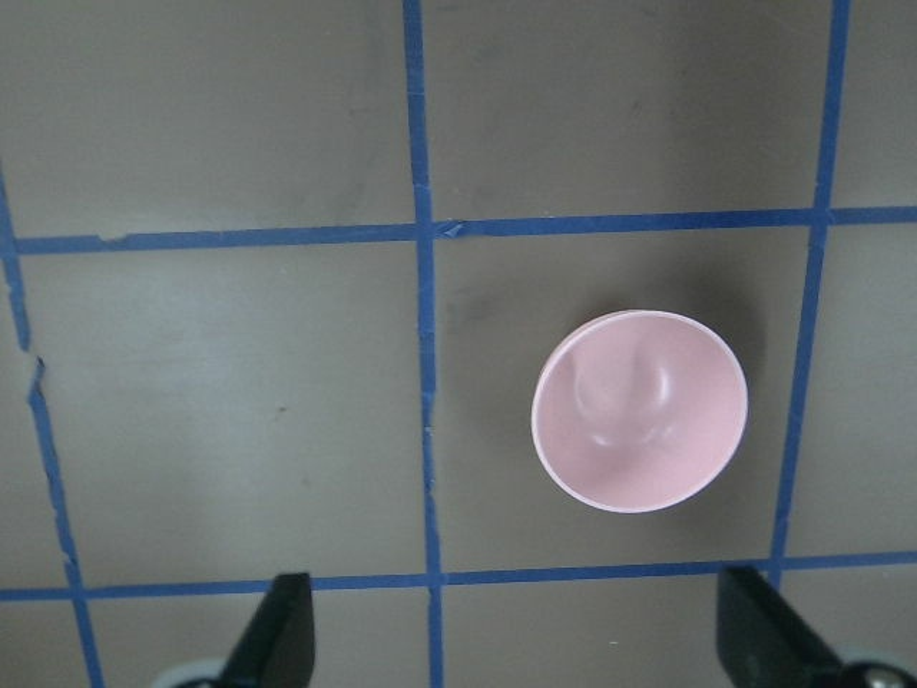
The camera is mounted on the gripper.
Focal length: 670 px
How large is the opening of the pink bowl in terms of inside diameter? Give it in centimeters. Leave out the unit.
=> 11.4
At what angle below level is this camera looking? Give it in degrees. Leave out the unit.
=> 74
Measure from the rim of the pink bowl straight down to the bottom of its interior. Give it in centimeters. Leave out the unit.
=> 5.2
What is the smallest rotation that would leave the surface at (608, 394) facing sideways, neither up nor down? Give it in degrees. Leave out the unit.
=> 89
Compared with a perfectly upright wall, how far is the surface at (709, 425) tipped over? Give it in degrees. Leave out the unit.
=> 23
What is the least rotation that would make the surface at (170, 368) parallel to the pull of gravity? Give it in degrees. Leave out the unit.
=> 90
